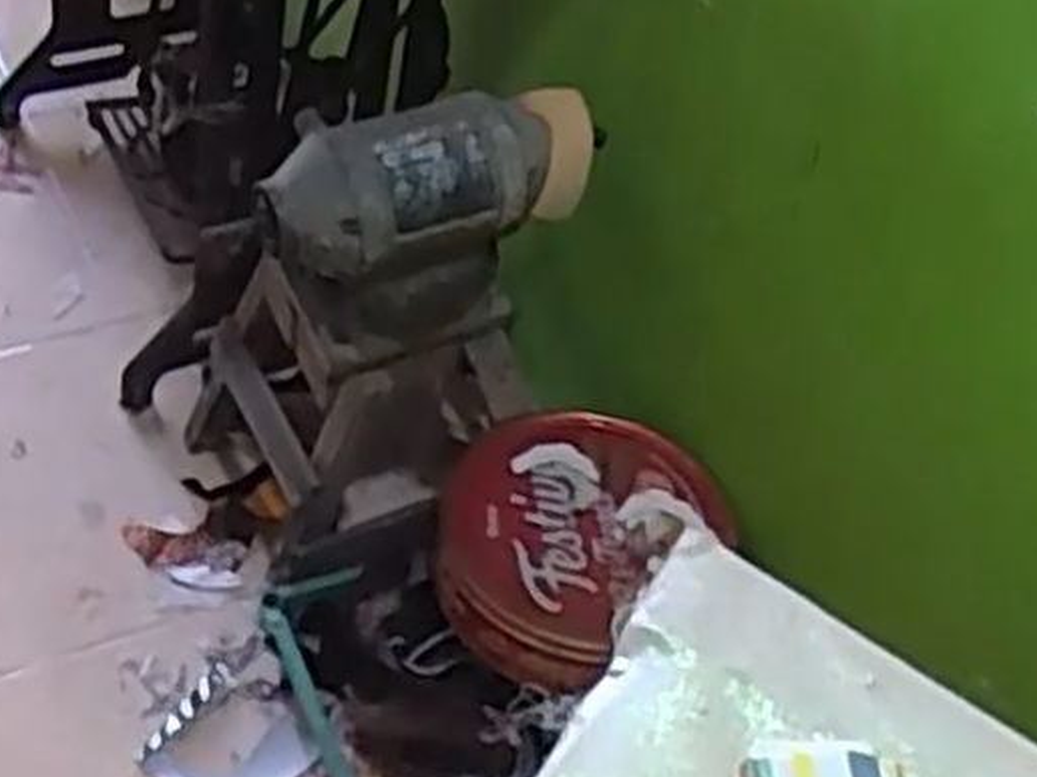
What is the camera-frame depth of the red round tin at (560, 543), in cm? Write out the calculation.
Edge pixels: (461, 640), (671, 438)
Actual size parallel to the image plane ~ 26.7 cm
Size in the image = sqrt((671 - 461)**2 + (640 - 438)**2) = 291 px
Focal length ~ 1480 px
Depth = focal length * actual size / size in the image = 1480 * 26.7 / 291 = 135.8 cm
